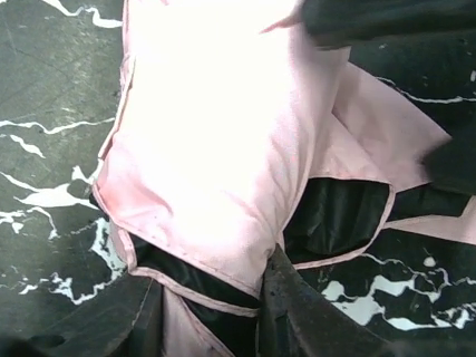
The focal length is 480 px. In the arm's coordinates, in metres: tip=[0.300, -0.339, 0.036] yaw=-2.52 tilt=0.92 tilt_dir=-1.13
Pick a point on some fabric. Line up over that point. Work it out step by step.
Fabric: at (253, 117)
Spot straight below the gripper: (215, 251)
Offset right in the image ≈ 0.001 m
Offset up in the image ≈ 0.035 m
Image right, in the arm's axes = (cos(yaw), sin(yaw)) = (cos(-2.52), sin(-2.52)) = (-0.813, -0.582)
Image up, in the arm's axes = (-sin(yaw), cos(yaw)) = (0.582, -0.813)
Move = offset right × image right + offset up × image up = 0.001 × (-0.813, -0.582) + 0.035 × (0.582, -0.813) = (0.020, -0.029) m
Target = tip + move = (0.300, -0.339) + (0.020, -0.029) = (0.320, -0.368) m
Length of the move = √(0.020² + (-0.029)²) = 0.035 m
Lined up to begin with (within 0.02 m)? 0.035 ≥ 0.02, so no
